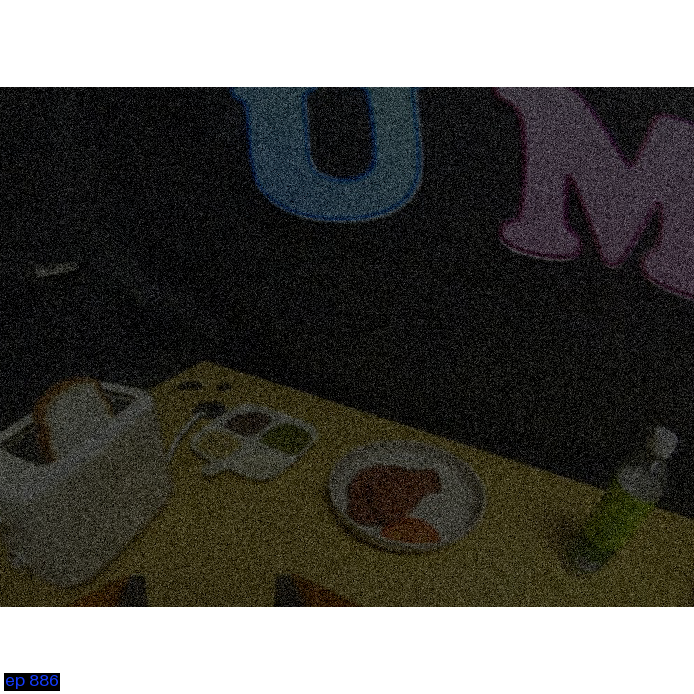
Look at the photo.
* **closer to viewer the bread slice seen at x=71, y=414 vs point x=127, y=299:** The bread slice seen at x=71, y=414
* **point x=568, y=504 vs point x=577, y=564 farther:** Point x=568, y=504
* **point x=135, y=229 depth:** 35 inches
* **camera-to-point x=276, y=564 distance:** 17 inches
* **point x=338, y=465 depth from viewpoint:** 22 inches
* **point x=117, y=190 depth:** 34 inches
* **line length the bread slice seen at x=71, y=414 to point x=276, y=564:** 11 inches
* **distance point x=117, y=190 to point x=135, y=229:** 5 inches
